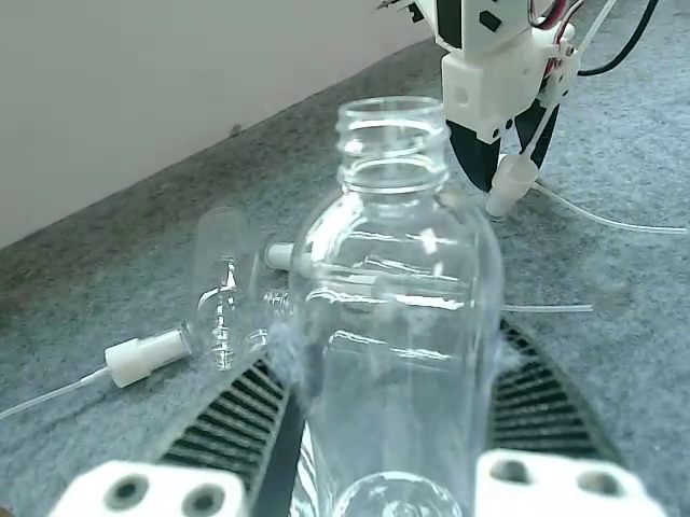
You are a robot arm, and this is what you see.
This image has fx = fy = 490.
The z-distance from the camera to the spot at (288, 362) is 4.5 in.
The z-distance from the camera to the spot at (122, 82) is 15.7 in.
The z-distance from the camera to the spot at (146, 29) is 15.4 in.
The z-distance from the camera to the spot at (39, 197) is 15.7 in.
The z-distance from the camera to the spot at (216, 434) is 3.6 in.
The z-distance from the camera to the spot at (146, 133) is 16.8 in.
